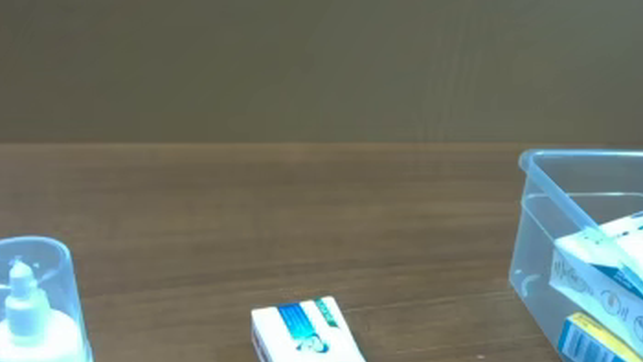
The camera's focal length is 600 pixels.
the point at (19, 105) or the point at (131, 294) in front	point at (131, 294)
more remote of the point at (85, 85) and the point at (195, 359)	point at (85, 85)
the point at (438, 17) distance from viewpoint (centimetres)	58.9
